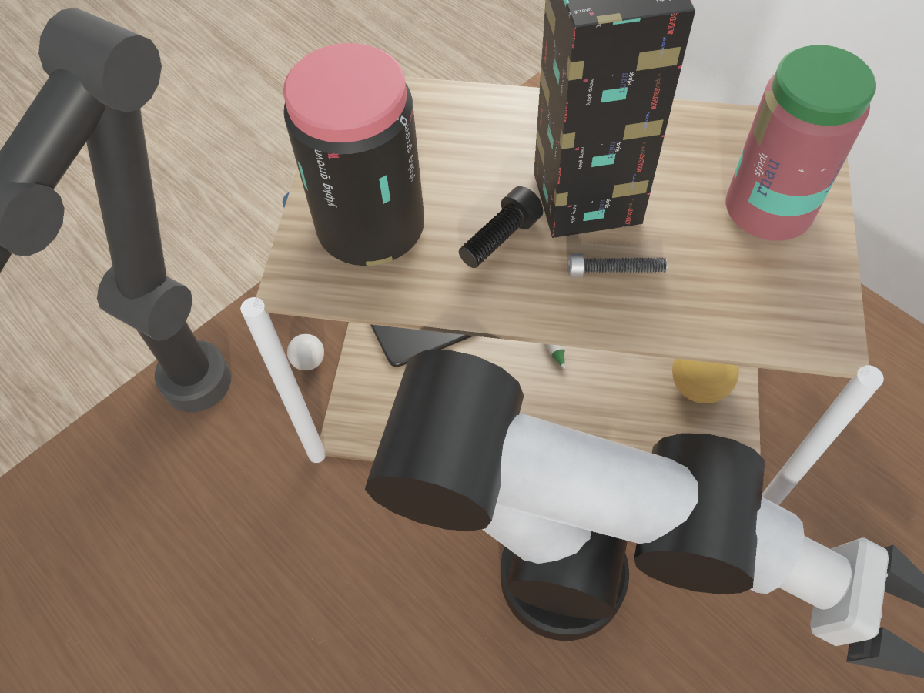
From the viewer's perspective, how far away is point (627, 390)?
3.002 ft

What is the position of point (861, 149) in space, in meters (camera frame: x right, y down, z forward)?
(0.547, -0.269, 1.172)

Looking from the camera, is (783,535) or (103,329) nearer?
(783,535)

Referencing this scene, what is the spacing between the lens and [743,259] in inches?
25.93

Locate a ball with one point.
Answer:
(305, 352)

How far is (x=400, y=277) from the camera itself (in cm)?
65.9

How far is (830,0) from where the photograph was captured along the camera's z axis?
1064 mm

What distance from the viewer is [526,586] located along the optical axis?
69.7 centimetres

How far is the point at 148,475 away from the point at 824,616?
0.652 meters

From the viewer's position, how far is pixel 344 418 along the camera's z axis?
907 mm

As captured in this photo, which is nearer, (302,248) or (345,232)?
(345,232)

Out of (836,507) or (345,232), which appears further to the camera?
(836,507)

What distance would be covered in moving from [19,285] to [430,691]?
56.52 inches

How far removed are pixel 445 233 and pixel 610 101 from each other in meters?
0.179

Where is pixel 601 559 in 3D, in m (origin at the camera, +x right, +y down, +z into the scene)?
(0.112, 0.171, 0.685)

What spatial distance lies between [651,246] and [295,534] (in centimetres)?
44.9

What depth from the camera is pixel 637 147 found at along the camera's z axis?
0.599 m

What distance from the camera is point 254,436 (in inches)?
35.65
